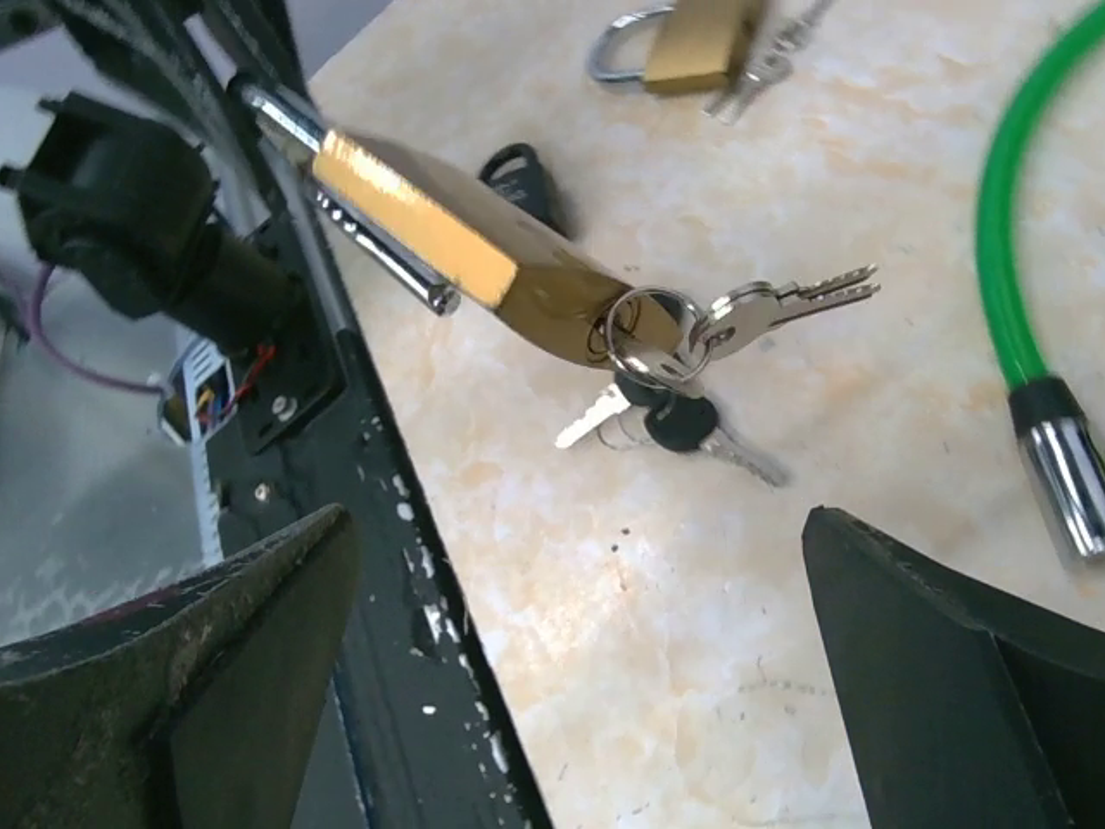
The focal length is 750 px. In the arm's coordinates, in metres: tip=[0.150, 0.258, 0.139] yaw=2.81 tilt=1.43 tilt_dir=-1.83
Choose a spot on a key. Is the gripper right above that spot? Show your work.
Key: at (686, 430)
Going straight down, the gripper lands at: (771, 659)
Error right in the image ≈ -0.020 m
Error up in the image ≈ 0.087 m
Image right, in the arm's axes = (cos(yaw), sin(yaw)) = (cos(2.81), sin(2.81)) = (-0.946, 0.326)
Image up, in the arm's axes = (-sin(yaw), cos(yaw)) = (-0.326, -0.946)
Move = error right · image right + error up · image up = -0.020 · (-0.946, 0.326) + 0.087 · (-0.326, -0.946) = (-0.009, -0.089) m
Target = tip + move = (0.150, 0.258) + (-0.009, -0.089) = (0.141, 0.169) m
Length of the move = √((-0.009)² + (-0.089)²) = 0.089 m
Lined up (within 0.02 m)? 0.089 ≥ 0.02, so no
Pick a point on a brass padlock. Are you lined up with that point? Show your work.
Brass padlock: at (701, 47)
Going straight down, the gripper lands at: (771, 659)
Error right in the image ≈ 0.007 m, after correcting for the viewing angle (in raw pixels, the point is left of the landing spot)
Error up in the image ≈ 0.294 m
Image right, in the arm's axes = (cos(yaw), sin(yaw)) = (cos(2.81), sin(2.81)) = (-0.946, 0.326)
Image up, in the arm's axes = (-sin(yaw), cos(yaw)) = (-0.326, -0.946)
Move = error right · image right + error up · image up = 0.007 · (-0.946, 0.326) + 0.294 · (-0.326, -0.946) = (-0.102, -0.276) m
Target = tip + move = (0.150, 0.258) + (-0.102, -0.276) = (0.048, -0.018) m
Length of the move = √((-0.102)² + (-0.276)²) = 0.294 m
Lined up (within 0.02 m)? 0.294 ≥ 0.02, so no
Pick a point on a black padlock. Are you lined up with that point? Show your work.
Black padlock: at (513, 171)
Going straight down, the gripper lands at: (771, 659)
Error right in the image ≈ -0.100 m
Error up in the image ≈ 0.254 m
Image right, in the arm's axes = (cos(yaw), sin(yaw)) = (cos(2.81), sin(2.81)) = (-0.946, 0.326)
Image up, in the arm's axes = (-sin(yaw), cos(yaw)) = (-0.326, -0.946)
Move = error right · image right + error up · image up = -0.100 · (-0.946, 0.326) + 0.254 · (-0.326, -0.946) = (0.012, -0.273) m
Target = tip + move = (0.150, 0.258) + (0.012, -0.273) = (0.162, -0.015) m
Length of the move = √(0.012² + (-0.273)²) = 0.273 m
Lined up (within 0.02 m)? 0.273 ≥ 0.02, so no
